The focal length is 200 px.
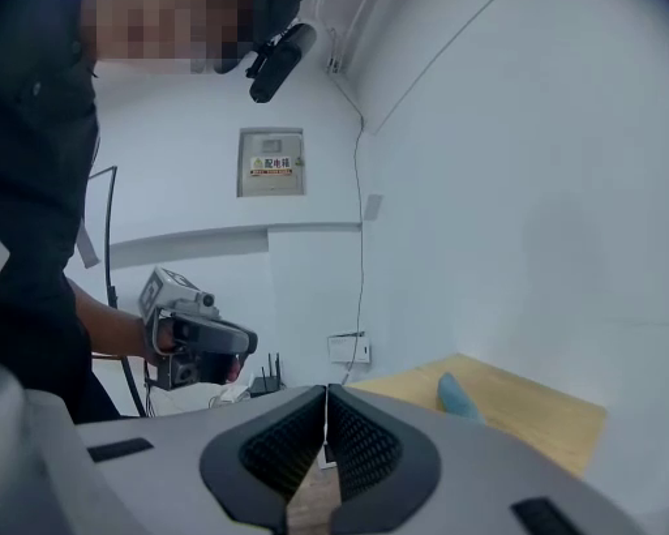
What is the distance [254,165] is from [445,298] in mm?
1486

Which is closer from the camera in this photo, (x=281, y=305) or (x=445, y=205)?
(x=445, y=205)

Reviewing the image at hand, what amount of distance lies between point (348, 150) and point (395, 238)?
82.3 centimetres

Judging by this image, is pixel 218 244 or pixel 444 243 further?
pixel 218 244

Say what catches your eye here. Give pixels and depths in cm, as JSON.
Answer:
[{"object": "white wall plate", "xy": [271, 162], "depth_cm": 134.5}]

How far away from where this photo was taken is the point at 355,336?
1.38m

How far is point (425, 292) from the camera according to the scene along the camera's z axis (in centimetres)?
98.6

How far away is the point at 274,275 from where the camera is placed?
51.21 inches

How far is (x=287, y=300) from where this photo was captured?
4.300ft

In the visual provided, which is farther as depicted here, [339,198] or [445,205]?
[339,198]

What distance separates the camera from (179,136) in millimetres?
1143

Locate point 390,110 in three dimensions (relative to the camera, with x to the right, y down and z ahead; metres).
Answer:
(0.372, -1.072, 1.139)

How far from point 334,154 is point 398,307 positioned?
1220mm

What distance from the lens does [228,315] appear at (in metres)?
1.25

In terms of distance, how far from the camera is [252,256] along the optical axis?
1323 mm

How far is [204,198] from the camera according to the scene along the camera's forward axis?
1.17 m

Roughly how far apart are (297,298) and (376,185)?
0.99 m

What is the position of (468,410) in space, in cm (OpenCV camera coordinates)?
(31.4, 32.2, 33.0)
